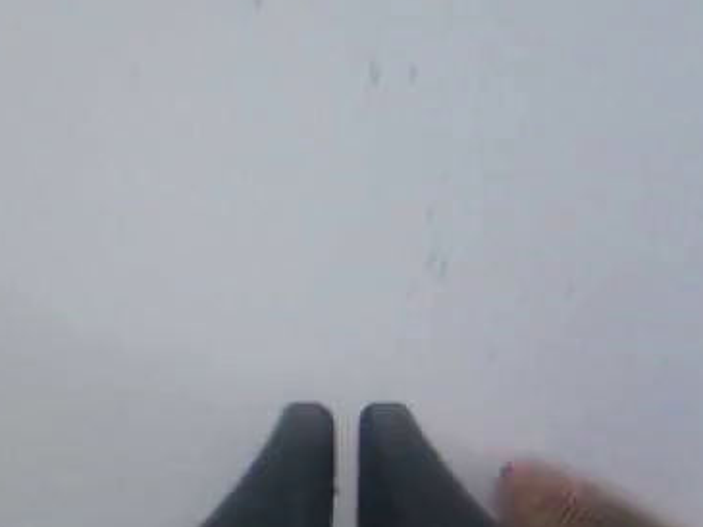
- What's the range from the camera to the spot at pixel (399, 102)? No need to be exact. Don't use digits.
- sixty-eight centimetres
- Tell me the distance between the spot at pixel (260, 385) and the spot at pixel (41, 150). No need to be exact. Don't use digits.
- twenty-three centimetres
- How far are the spot at pixel (0, 376) and the spot at pixel (638, 29) from each other? No need to be exact. Don't use digits.
- fifty-two centimetres
- How far into the scene is the spot at pixel (41, 150), counting from the camera? No need to be exact. Don't use digits.
- sixty-eight centimetres
- Estimate the camera's range to the spot at pixel (0, 376). No need to be exact. Don't use digits.
- seventy centimetres
- How far is the spot at pixel (260, 385) from me, looking through this camera? No need to be exact. Don't use digits.
- seventy centimetres
- what is distance of the spot at pixel (698, 170) to the camera
No need to be exact. Don't use digits.
- sixty-eight centimetres
